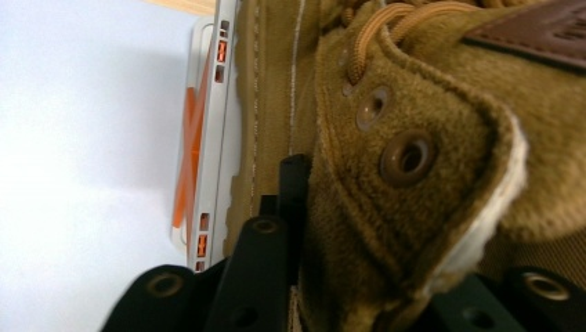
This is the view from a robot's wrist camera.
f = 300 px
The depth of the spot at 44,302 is 274 mm.
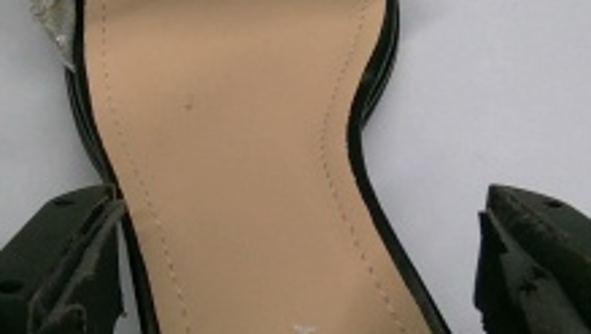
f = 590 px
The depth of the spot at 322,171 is 121 mm.
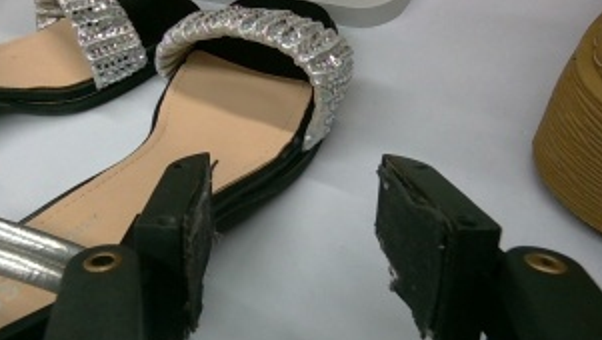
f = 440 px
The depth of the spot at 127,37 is 220 mm.
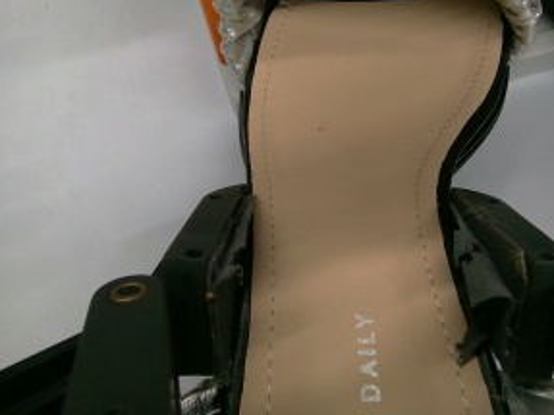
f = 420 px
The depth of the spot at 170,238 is 142 mm.
